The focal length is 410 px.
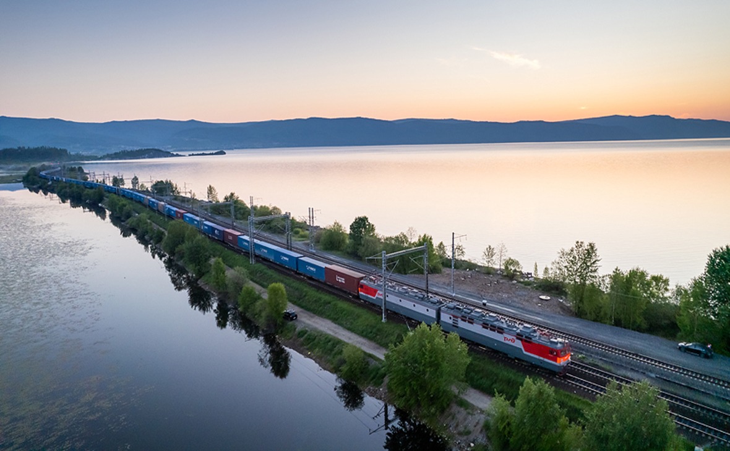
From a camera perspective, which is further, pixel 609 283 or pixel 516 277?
pixel 516 277

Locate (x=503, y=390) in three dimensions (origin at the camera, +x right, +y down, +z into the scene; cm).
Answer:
(1049, 1256, 3141)

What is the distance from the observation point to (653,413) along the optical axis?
2042 cm

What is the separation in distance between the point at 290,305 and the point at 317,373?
44.7 feet

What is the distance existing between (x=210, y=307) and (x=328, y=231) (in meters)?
24.8

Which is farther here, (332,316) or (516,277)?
(516,277)

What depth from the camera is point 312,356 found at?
4259 cm

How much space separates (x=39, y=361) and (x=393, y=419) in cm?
3563

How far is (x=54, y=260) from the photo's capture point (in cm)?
7550

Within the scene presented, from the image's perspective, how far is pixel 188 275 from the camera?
233 ft

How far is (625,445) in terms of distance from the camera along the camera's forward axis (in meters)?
20.4

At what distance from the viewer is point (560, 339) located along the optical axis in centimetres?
3269

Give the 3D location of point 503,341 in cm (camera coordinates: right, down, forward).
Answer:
(1152, 966, 3447)

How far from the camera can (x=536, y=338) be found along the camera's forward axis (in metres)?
32.2

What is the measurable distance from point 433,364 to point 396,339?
9665 mm

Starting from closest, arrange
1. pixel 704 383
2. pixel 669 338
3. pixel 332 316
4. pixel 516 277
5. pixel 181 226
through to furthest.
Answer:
1. pixel 704 383
2. pixel 669 338
3. pixel 332 316
4. pixel 516 277
5. pixel 181 226

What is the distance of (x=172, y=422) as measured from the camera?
33.1 metres

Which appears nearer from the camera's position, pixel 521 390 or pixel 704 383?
pixel 521 390

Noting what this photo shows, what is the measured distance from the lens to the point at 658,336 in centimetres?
3834

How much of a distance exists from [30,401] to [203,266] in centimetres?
3235

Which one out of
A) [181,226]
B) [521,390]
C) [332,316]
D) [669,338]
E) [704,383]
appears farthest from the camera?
[181,226]

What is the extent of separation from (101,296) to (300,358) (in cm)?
3563

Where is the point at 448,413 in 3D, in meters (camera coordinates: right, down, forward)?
(6.34, 14.26, 31.31)
